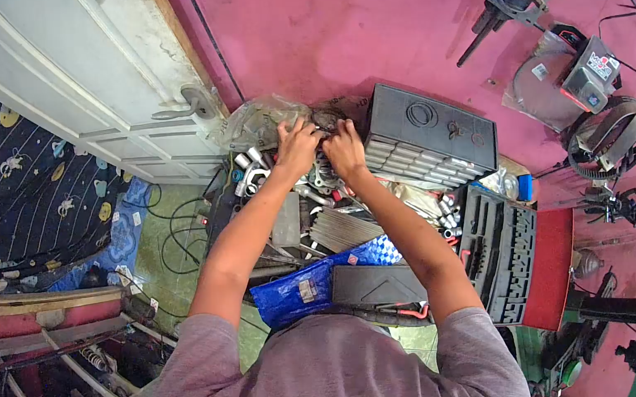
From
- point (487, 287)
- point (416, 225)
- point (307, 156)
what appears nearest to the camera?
point (416, 225)

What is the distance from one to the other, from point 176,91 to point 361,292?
63.5cm

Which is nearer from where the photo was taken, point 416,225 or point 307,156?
point 416,225

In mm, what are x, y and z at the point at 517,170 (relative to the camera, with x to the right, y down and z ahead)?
(643, -93, 630)

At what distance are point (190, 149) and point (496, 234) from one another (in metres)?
1.093

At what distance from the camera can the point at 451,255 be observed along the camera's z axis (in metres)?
0.328

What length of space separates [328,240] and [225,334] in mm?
369

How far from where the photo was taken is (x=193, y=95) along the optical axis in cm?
49.5

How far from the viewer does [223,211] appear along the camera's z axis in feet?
2.024

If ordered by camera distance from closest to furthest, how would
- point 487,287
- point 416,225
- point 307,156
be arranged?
point 416,225
point 307,156
point 487,287

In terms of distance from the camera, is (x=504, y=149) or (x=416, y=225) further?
(x=504, y=149)

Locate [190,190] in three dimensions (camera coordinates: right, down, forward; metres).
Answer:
(-0.784, -0.051, 1.431)

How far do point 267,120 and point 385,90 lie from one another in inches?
12.86

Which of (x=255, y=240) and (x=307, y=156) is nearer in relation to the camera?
(x=255, y=240)

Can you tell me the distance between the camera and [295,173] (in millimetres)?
504

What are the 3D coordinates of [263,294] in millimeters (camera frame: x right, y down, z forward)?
(-120, 215, 532)

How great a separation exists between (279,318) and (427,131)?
0.515 metres

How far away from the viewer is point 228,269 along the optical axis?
1.095 feet

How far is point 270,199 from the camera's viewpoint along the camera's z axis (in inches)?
17.63

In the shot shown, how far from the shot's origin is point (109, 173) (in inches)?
47.05

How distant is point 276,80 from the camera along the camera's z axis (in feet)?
1.938

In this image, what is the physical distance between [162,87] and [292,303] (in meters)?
0.593

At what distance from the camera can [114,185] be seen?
1305 millimetres
